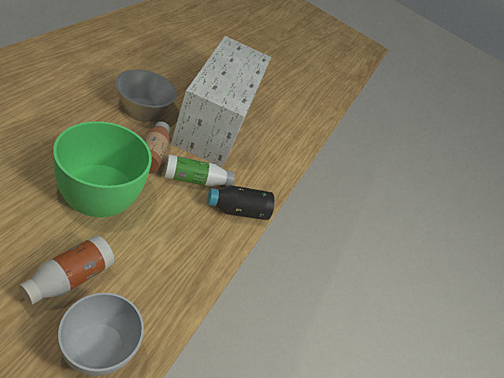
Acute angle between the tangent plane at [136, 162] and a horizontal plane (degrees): 82°
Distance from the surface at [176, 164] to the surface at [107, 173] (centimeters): 12 centimeters
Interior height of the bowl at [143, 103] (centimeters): 5 centimeters
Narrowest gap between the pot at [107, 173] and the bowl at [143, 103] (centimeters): 11 centimeters
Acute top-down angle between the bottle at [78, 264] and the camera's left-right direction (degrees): 49°
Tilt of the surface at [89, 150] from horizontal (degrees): 78°
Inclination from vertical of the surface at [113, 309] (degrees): 23°
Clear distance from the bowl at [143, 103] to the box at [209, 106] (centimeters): 3 centimeters
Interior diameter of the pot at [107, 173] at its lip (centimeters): 13 centimeters
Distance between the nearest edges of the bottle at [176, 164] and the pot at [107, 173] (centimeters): 5 centimeters
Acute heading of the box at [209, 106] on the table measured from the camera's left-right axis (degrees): 76°
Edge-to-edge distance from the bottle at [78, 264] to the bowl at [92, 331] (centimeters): 3 centimeters
